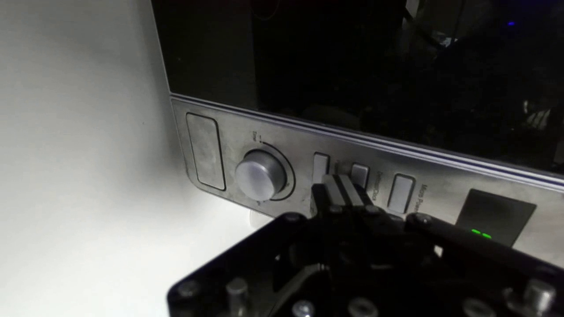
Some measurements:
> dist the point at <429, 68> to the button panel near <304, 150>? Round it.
7 cm
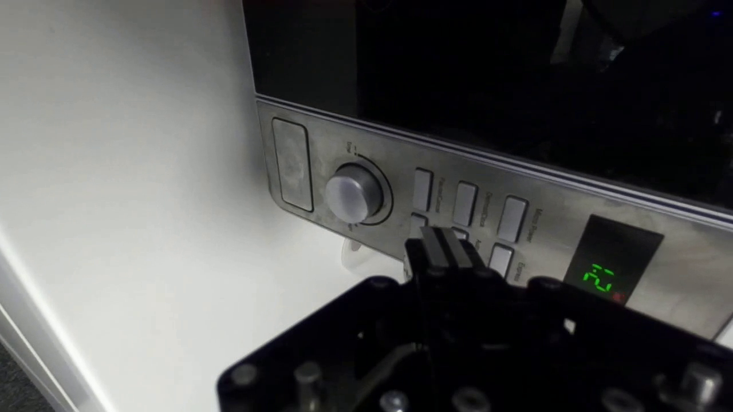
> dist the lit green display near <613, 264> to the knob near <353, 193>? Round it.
12 cm
